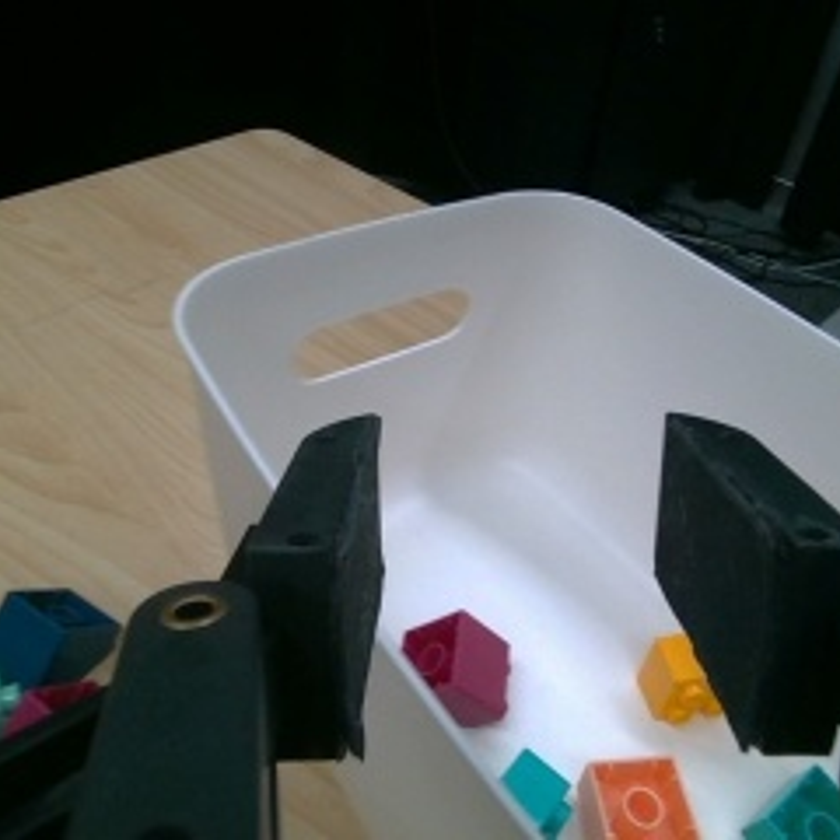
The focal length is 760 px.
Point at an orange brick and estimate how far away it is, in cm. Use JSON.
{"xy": [635, 799], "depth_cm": 25.0}
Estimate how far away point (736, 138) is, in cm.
205.4
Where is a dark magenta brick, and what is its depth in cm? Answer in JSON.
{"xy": [460, 666], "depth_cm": 27.1}
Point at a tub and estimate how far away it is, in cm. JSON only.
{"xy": [243, 376], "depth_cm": 26.8}
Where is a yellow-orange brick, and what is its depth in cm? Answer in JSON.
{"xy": [677, 677], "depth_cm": 27.7}
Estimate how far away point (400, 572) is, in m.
0.336
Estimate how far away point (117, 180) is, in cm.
58.3
